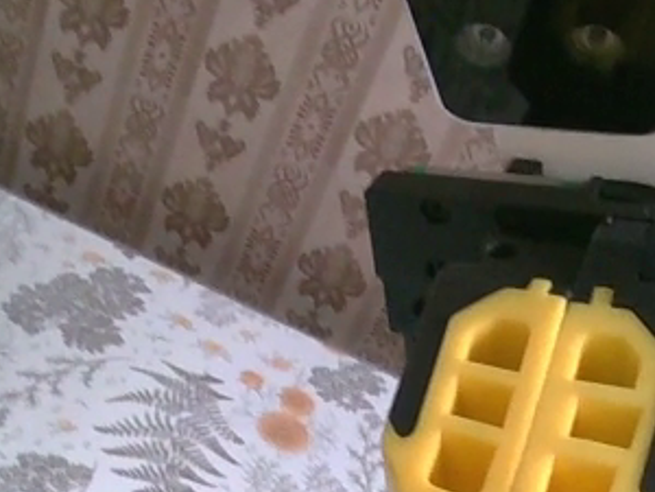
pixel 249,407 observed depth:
63 centimetres.
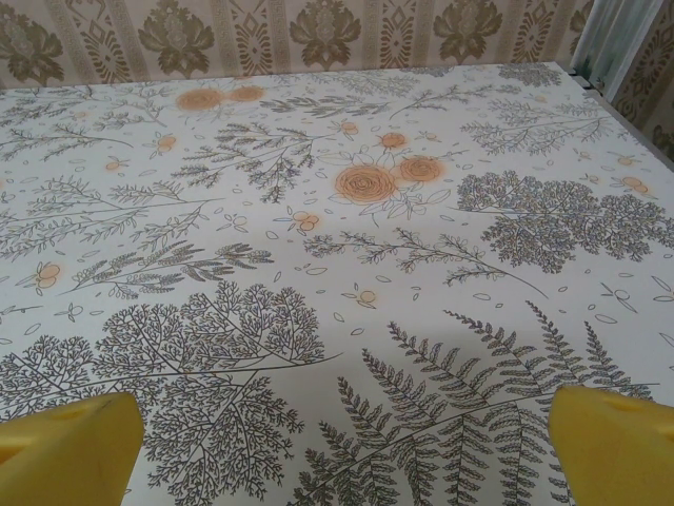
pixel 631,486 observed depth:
7 centimetres.
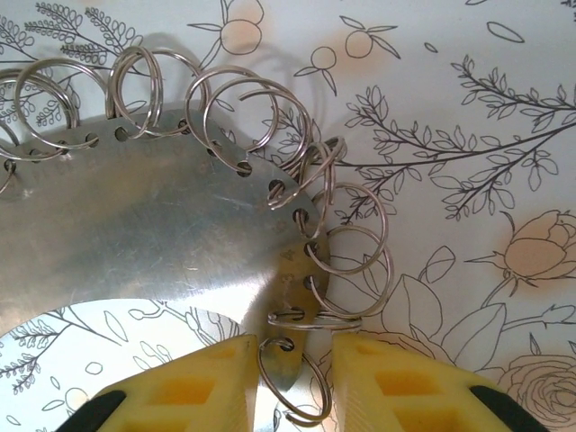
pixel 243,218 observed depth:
10 centimetres.
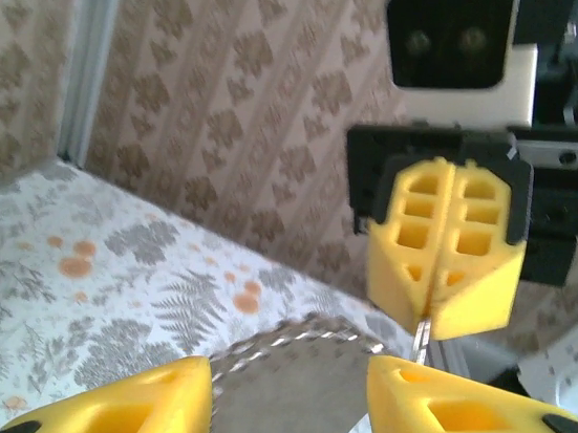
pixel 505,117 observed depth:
17 centimetres.
